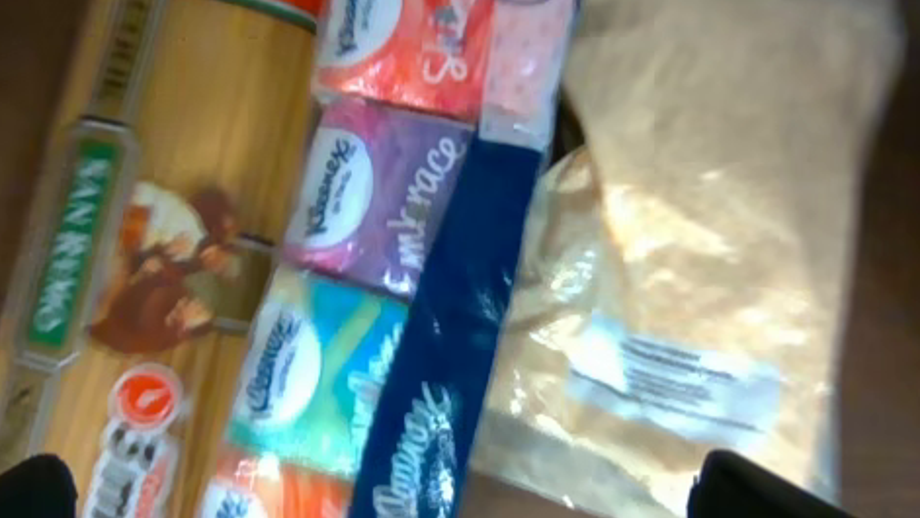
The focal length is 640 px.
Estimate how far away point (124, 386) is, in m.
0.197
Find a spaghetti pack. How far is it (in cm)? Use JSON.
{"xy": [241, 360], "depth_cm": 18.6}
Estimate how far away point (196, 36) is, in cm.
20.6
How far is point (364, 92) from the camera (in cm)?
18.6
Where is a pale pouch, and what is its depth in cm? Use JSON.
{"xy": [667, 360], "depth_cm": 23.0}
